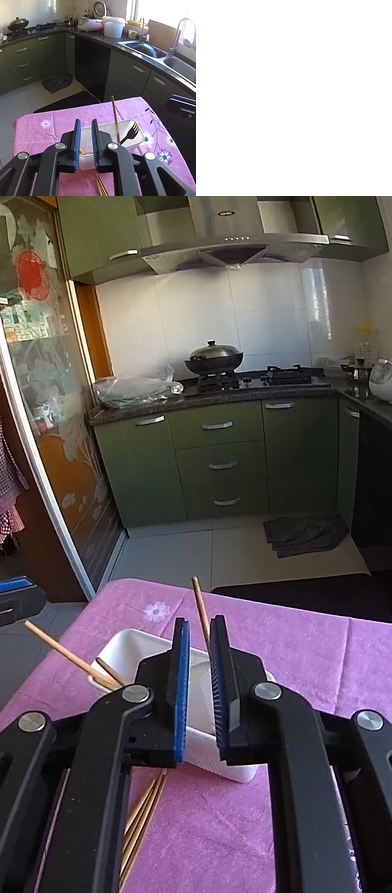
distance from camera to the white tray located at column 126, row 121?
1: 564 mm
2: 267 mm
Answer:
2: 267 mm
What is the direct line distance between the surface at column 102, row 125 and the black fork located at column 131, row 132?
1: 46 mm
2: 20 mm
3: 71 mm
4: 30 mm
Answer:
3: 71 mm
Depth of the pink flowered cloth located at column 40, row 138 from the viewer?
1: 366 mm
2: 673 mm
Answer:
1: 366 mm
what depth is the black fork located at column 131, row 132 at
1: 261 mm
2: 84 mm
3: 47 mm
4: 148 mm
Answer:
1: 261 mm
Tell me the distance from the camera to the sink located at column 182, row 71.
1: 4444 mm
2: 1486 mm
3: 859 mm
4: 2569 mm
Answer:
3: 859 mm
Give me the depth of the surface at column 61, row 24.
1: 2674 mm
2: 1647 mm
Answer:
2: 1647 mm
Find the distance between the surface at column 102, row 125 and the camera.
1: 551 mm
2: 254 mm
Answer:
2: 254 mm
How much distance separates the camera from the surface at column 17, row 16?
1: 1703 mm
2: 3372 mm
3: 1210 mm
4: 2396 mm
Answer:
3: 1210 mm
